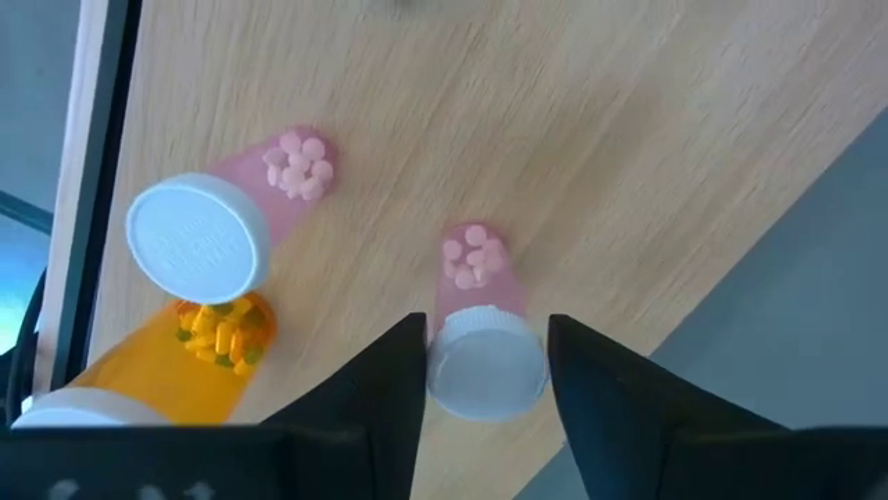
The white cap at (199, 238): offset from the fingertips, in the hand frame (metres)? Just the number. Use signs: + is right and down and forward.

[-0.058, -0.029, -0.016]

The small pink bottle at (489, 375): how do the jaws need to move on all three axes to get there (metres)? Just the number. Count right and down and forward as positive.

[-0.001, +0.002, -0.016]

